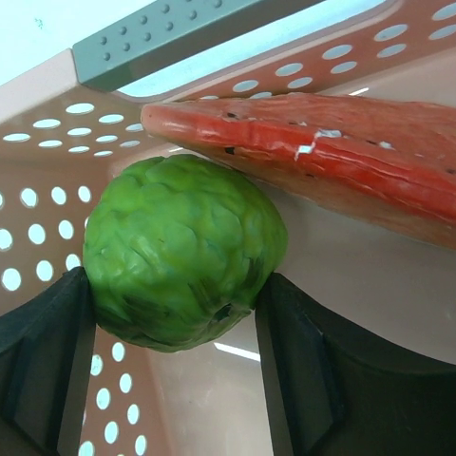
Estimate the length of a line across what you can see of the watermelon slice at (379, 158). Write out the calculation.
True span ≈ 3.8 cm
Edges: (361, 219), (397, 101)
Span in the image = √((397 − 361)² + (219 − 101)²) = 123 px
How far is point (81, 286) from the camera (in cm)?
12.2
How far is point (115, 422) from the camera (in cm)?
18.0
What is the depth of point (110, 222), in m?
0.13
